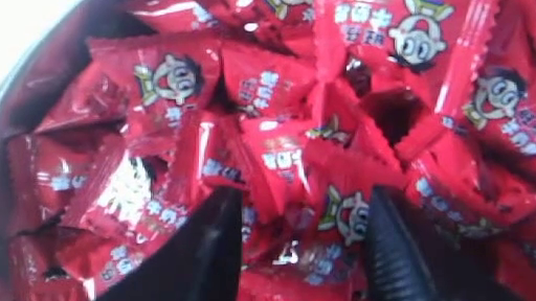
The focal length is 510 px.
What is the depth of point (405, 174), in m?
0.133
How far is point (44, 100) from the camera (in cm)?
14.5
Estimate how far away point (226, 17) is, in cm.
13.3
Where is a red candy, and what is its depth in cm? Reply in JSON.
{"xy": [401, 25], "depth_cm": 11.1}
